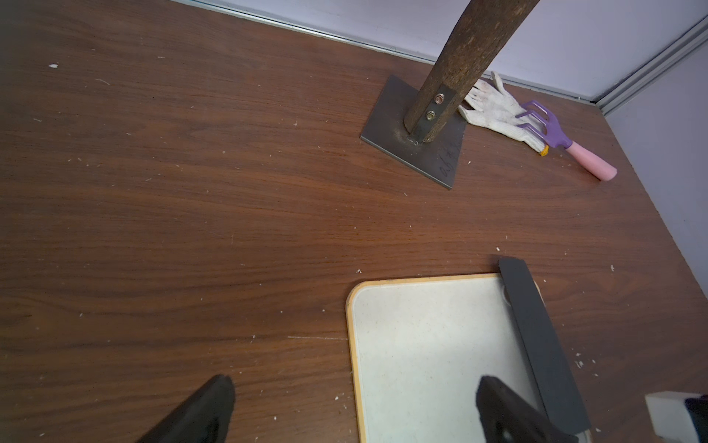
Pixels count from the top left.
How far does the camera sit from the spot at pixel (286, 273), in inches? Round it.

approximately 9 in

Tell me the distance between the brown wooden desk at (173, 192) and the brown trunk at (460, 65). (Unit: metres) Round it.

approximately 0.31 m

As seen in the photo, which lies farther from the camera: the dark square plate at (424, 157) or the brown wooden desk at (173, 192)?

the dark square plate

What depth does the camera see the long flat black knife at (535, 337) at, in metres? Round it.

approximately 0.29 m

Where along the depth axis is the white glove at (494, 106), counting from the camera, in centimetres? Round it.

approximately 42 cm

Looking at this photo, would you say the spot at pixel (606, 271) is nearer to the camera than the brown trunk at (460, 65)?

no

